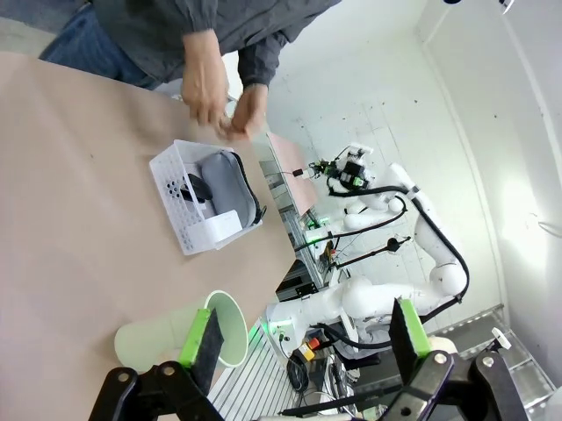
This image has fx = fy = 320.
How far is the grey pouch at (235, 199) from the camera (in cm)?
75.2
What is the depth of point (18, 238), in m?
0.268
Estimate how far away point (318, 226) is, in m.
2.336
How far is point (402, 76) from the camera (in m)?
2.916
